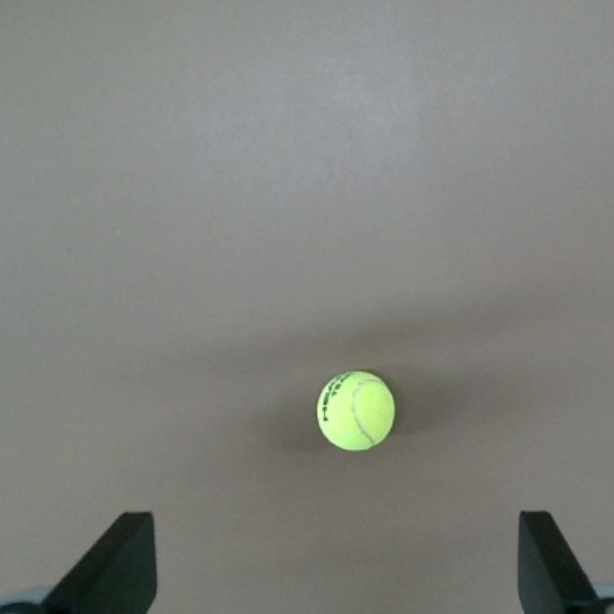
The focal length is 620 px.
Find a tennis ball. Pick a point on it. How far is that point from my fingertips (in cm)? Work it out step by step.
Where the fingertips would meet: at (339, 524), depth ≈ 16.4 cm
Tennis ball: at (358, 402), depth ≈ 50.0 cm
Ahead = object depth − fingertip depth = 50.0 − 16.4 = 33.6 cm
Right of the fingertips ≈ -0.6 cm
Down from the fingertips ≈ 2.8 cm
Total distance = √(ahead² + right² + down²) = √(33.6² + (-0.6)² + 2.8²) = 33.7 cm
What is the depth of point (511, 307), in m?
0.542
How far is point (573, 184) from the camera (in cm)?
52.6
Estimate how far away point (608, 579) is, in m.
0.585
